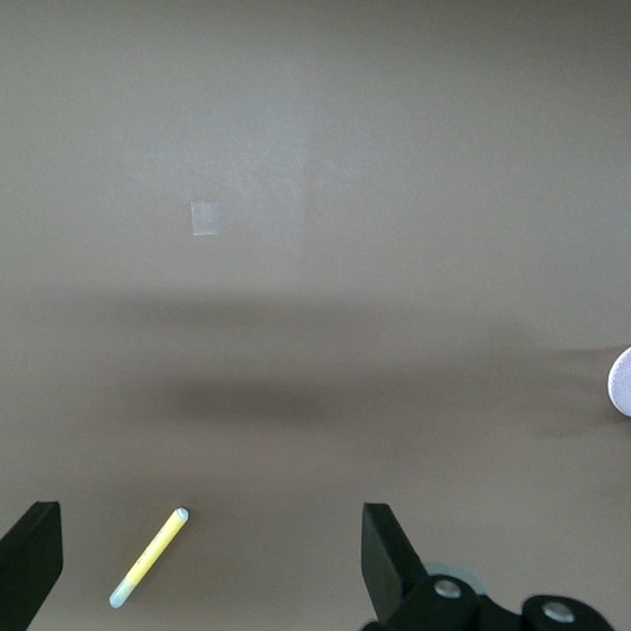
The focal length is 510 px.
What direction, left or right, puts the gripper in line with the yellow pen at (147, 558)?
Left!
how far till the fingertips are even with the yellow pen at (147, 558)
Close to 0.343 m.
